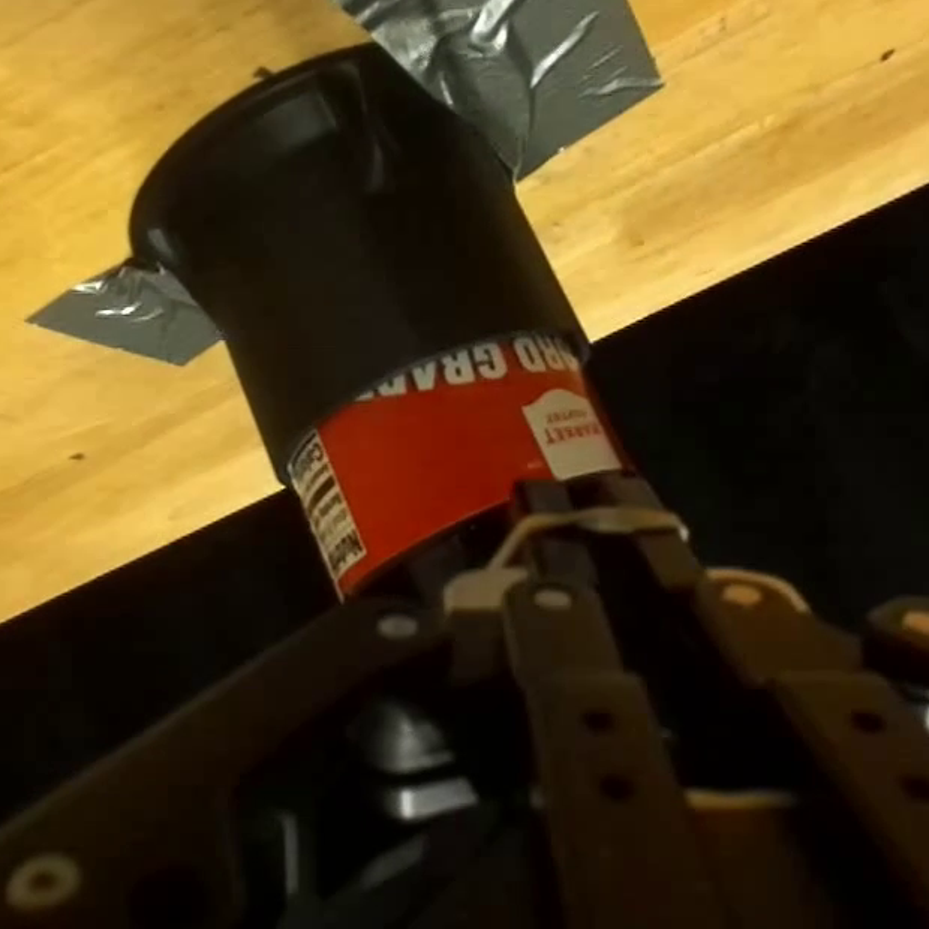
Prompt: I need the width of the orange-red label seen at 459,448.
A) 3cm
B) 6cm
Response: A) 3cm

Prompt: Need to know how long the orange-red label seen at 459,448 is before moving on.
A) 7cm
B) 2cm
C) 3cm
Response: A) 7cm

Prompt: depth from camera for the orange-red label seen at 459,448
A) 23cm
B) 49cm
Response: A) 23cm

